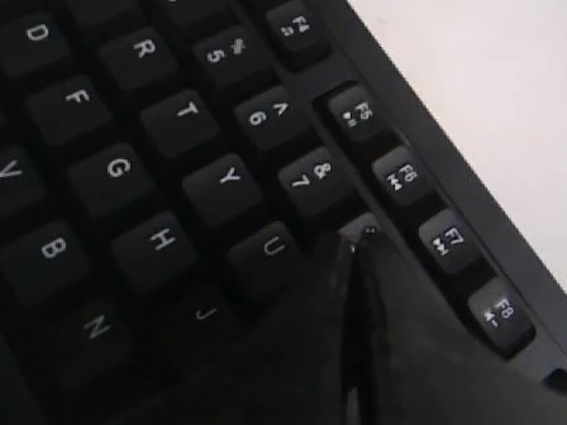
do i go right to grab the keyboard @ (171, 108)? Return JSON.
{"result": false}
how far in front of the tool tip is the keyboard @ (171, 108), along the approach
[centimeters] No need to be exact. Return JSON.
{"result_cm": 4}
